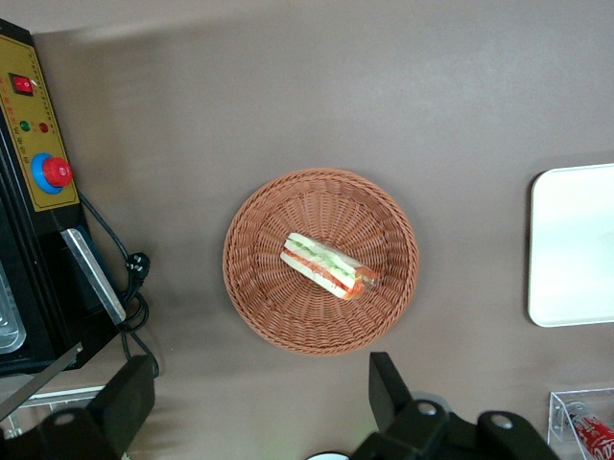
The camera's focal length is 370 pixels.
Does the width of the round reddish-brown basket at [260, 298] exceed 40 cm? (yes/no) no
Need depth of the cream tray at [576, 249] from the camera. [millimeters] I'd say 604 mm.
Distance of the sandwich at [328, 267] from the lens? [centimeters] I'd say 50.8 cm.
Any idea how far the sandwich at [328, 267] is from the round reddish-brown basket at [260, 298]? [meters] Roughly 0.155 m.
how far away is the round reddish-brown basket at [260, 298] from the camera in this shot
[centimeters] 60.5 cm from the camera.
